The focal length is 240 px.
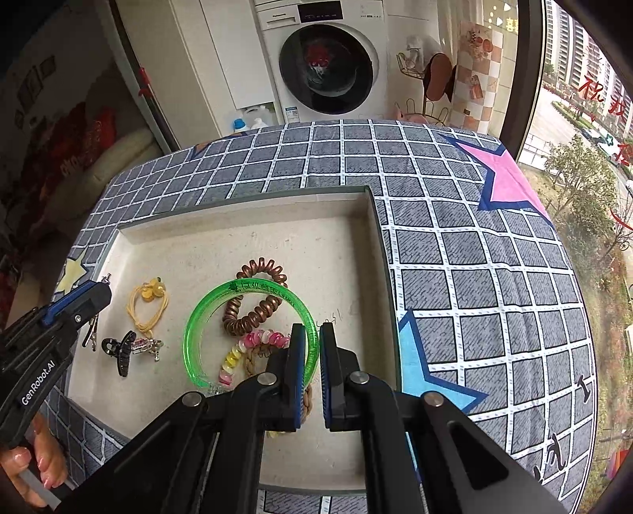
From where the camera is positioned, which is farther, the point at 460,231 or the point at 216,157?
the point at 216,157

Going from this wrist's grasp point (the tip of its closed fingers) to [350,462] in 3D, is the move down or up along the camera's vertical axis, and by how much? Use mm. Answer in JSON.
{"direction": "down", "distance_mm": 81}

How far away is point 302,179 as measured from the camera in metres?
0.253

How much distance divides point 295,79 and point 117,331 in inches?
49.63

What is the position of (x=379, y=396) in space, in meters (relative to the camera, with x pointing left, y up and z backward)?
(-0.022, -0.040, -0.067)

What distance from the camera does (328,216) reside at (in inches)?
8.21

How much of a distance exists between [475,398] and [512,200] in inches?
8.76

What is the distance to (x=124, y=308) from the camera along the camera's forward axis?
20.0cm

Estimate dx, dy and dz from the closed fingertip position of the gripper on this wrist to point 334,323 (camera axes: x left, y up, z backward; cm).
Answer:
(-1.6, 0.1, -3.3)

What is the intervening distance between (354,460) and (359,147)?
1.036ft

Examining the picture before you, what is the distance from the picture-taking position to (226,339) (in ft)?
0.549

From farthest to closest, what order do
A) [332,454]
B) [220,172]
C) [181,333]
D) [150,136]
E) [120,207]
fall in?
[150,136], [120,207], [220,172], [181,333], [332,454]

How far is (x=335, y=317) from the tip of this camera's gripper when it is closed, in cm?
3.9

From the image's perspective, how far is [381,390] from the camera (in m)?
0.070

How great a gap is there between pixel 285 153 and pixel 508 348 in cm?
32.1

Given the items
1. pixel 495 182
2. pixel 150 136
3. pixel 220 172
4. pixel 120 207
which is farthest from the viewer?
pixel 150 136

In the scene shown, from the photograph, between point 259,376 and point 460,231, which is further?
point 460,231

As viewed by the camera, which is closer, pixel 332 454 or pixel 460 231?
pixel 332 454

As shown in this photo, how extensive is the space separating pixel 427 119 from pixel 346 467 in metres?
1.332

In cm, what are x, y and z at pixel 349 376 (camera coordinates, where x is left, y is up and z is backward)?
(-1.4, -3.7, -7.8)

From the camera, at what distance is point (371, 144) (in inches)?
10.84

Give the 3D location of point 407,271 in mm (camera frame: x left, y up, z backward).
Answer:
(-75, -1, -178)

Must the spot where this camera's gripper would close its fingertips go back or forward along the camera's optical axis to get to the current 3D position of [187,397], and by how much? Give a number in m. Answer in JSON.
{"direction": "back", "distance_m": 0.064}

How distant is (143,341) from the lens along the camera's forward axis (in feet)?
0.507

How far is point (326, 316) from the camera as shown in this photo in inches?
6.52

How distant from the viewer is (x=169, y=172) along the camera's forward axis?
331mm

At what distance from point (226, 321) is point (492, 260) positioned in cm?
22.0
